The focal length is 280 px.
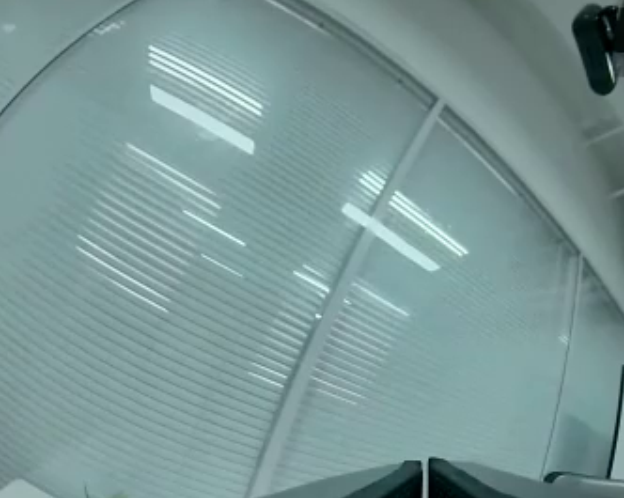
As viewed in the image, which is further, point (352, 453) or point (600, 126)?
point (600, 126)

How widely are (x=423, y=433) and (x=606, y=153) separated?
98.42 inches

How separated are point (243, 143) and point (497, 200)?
0.961 metres

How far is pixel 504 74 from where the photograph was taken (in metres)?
1.384

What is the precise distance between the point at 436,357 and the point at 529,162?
116.4 centimetres

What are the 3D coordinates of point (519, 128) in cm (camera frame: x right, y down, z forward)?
(103.3, -71.6, 124.8)

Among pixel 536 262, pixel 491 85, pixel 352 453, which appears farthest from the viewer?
pixel 491 85

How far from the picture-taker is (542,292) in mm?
964

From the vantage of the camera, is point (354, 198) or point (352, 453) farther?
point (354, 198)

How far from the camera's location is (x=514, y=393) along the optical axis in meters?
0.765

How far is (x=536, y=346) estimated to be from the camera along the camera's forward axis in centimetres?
86.5

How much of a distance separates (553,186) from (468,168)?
68.8 cm

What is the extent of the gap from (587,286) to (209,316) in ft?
5.954

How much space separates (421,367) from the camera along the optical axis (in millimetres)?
714

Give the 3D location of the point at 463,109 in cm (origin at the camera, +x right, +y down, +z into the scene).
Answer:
(61.6, -65.5, 112.8)

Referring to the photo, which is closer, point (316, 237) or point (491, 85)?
point (316, 237)

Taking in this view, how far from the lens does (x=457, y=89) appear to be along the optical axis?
1.166 meters

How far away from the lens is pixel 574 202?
4.074 feet

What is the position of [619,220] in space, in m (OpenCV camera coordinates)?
(2.377, -0.409, 1.462)

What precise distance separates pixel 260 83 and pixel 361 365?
860mm

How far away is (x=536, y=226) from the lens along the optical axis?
3.548 ft

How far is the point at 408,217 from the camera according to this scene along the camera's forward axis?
2.827 ft

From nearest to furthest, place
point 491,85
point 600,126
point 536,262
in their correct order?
point 536,262, point 491,85, point 600,126
